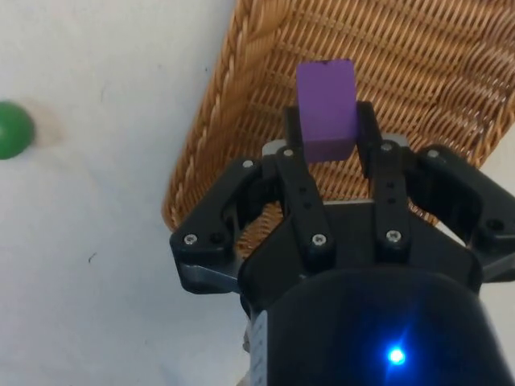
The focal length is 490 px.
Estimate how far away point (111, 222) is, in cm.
44.9
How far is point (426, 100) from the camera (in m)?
0.367
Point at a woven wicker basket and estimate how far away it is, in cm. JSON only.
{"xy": [433, 59], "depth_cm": 34.9}
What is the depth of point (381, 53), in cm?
34.7
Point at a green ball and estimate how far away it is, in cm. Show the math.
Pixel: (17, 124)
Edges: (17, 105), (17, 154)
Apparent span = 154 - 105 = 49 px
True span ≈ 3.7 cm
Depth = focal length * true span / apparent span = 490 * 3.7 / 49 = 37.0 cm
